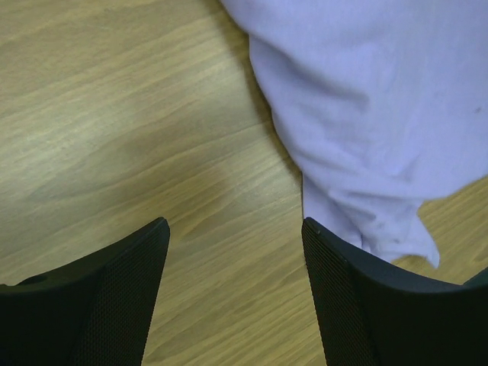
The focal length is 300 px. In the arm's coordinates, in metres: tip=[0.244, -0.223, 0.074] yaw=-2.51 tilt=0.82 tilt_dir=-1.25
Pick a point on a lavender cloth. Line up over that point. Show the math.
Lavender cloth: pixel (375, 84)
Spot straight below the gripper: (210, 200)
Gap right in the picture ≈ 0.123 m
Gap up in the picture ≈ 0.082 m
Picture right, in the arm's axes = (cos(yaw), sin(yaw)) = (cos(-2.51), sin(-2.51)) = (-0.807, -0.590)
Picture up, in the arm's axes = (-sin(yaw), cos(yaw)) = (0.590, -0.807)
Move = gap right × picture right + gap up × picture up = 0.123 × (-0.807, -0.590) + 0.082 × (0.590, -0.807) = (-0.051, -0.139) m
New position = tip + move = (0.244, -0.223) + (-0.051, -0.139) = (0.193, -0.362) m
Length of the move = √((-0.051)² + (-0.139)²) = 0.148 m
Lined up to begin with (within 0.02 m)? 0.148 ≥ 0.02, so no
